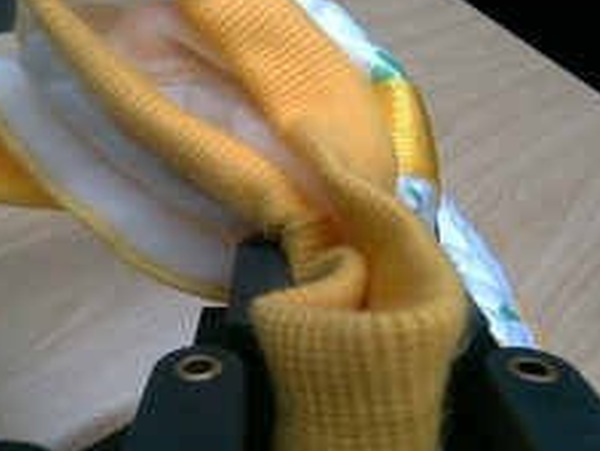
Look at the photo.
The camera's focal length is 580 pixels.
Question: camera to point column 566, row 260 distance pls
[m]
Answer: about 0.371 metres

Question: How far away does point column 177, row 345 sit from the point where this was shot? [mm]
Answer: about 281 millimetres

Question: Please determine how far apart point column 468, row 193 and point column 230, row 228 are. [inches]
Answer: about 12.3 inches

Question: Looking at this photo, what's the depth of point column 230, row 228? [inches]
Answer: about 4.3 inches

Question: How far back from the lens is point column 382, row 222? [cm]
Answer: about 8.3 centimetres

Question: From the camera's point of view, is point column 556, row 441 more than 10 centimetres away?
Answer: no

